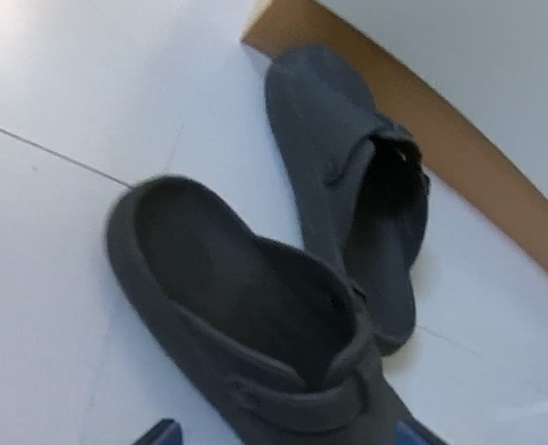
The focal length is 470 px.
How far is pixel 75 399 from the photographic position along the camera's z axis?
0.714 feet

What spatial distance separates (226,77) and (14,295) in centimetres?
26.6

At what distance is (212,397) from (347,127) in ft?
0.675

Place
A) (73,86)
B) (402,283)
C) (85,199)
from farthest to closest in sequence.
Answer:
1. (402,283)
2. (73,86)
3. (85,199)

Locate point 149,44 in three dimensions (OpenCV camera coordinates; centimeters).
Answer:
(-10.6, -15.8, 37.5)

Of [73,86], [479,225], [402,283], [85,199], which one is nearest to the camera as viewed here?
[85,199]

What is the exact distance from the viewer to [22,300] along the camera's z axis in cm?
22.7

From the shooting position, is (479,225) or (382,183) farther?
(479,225)

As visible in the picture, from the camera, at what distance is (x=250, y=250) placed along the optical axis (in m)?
0.291

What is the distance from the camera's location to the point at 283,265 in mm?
293

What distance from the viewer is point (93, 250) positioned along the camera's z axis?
26.4cm

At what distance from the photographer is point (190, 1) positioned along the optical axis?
0.435m

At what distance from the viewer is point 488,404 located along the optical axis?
0.413 metres

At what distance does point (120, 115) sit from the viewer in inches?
12.69

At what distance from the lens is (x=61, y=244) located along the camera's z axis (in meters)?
0.255

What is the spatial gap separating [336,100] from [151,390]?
0.245m

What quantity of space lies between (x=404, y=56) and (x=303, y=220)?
7.75 inches

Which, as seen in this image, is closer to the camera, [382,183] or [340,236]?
[340,236]

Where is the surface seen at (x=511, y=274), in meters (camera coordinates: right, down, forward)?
(0.312, 0.058, 0.559)

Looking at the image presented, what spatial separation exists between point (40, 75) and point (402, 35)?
303 mm

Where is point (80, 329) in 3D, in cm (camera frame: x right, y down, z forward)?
(-10.7, 5.5, 23.8)

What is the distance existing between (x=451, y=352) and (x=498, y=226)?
0.821 feet

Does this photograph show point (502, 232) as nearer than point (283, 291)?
No
